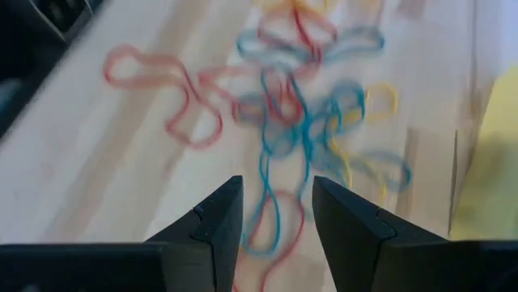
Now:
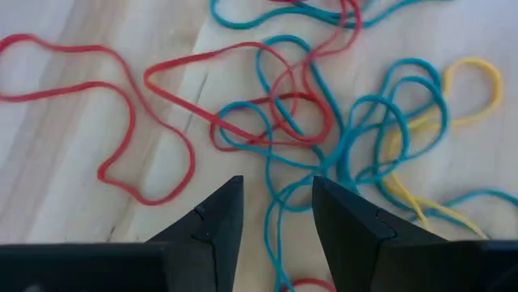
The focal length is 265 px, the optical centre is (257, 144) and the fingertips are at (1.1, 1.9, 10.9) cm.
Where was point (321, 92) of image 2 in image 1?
[296, 94]
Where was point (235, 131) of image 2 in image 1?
[246, 110]
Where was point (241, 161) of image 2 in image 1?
[248, 127]
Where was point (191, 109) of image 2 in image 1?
[222, 97]
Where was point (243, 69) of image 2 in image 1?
[253, 79]
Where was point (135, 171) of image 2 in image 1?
[187, 128]
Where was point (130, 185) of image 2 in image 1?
[183, 135]
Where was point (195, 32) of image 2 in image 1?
[226, 55]
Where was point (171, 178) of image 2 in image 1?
[208, 133]
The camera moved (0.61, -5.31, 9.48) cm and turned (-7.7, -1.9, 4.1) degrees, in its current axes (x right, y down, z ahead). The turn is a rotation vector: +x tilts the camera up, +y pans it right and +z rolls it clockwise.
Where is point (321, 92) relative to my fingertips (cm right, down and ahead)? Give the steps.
Same point in image 1: (296, 94)
Lens distortion: small
Corrected for the turn = (296, 94) rotated by (7.7, 1.9, -4.1) degrees = (301, 52)
Shift in y = 52 − 92 = -40 px
Pixels from centre = 52 − 144 = -92 px
Depth = (focal length × move down − pixels from centre × move ahead) / shift = (265 × (-5.31) − (-92) × 9.48) / (-40) = (-1407.15 − (-872.16)) / (-40) = -534.99 / (-40) = 13.4 cm
Right of the camera = (x − centre x) × depth / focal length = (321 − 257) × 13.4 / 265 = 3.2 cm
Down from the camera = (y − centre y) × depth / focal length = (92 − 144) × 13.4 / 265 = -2.6 cm
Offset = (right, down, depth) − fingertips = (3.2, -2.6, 13.4) − (1.1, 1.9, 10.9) = (2.1, -4.5, 2.5) cm
Between the fingers? no
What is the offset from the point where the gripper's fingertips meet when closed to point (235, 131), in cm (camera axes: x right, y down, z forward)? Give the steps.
Same point in image 1: (246, 110)
Lens distortion: small
Corrected for the turn = (246, 110) rotated by (7.7, 1.9, -4.1) degrees = (251, 74)
Shift in y = 74 − 131 = -57 px
Pixels from centre = 74 − 144 = -70 px
Depth = (focal length × move down − pixels from centre × move ahead) / shift = (265 × (-5.31) − (-70) × 9.48) / (-57) = (-1407.15 − (-663.6)) / (-57) = -743.55 / (-57) = 13.0 cm
Right of the camera = (x − centre x) × depth / focal length = (235 − 257) × 13.0 / 265 = -1.1 cm
Down from the camera = (y − centre y) × depth / focal length = (131 − 144) × 13.0 / 265 = -0.6 cm
Offset = (right, down, depth) − fingertips = (-1.1, -0.6, 13.0) − (1.1, 1.9, 10.9) = (-2.2, -2.5, 2.1) cm
Between the fingers? no
